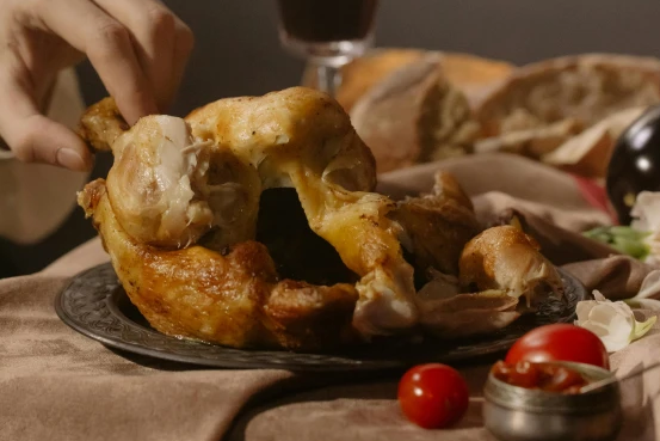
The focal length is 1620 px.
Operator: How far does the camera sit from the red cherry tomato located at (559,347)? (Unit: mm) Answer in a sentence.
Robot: The red cherry tomato located at (559,347) is at a depth of 671 millimetres.
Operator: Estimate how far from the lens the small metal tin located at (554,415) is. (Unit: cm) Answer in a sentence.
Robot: The small metal tin located at (554,415) is at a depth of 63.5 centimetres.
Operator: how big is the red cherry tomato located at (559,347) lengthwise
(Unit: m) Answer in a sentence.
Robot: The real-world length of the red cherry tomato located at (559,347) comes to approximately 0.040 metres.
